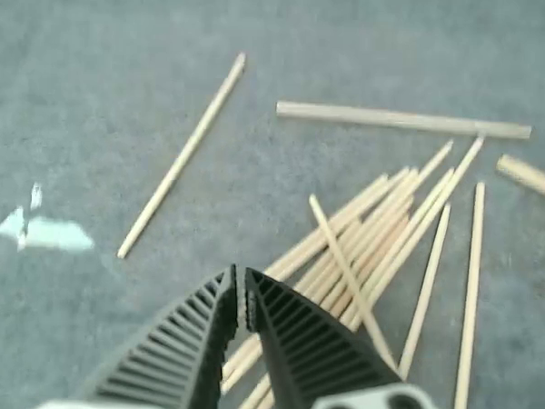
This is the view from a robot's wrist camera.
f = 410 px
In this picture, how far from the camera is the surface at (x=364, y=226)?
0.235m
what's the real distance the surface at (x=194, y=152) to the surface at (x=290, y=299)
0.141m
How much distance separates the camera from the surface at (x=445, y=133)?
0.263m
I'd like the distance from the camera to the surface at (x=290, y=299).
0.114m
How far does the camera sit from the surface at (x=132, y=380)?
0.083m
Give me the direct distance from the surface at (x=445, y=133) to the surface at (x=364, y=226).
0.085m
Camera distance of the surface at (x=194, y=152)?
0.234m
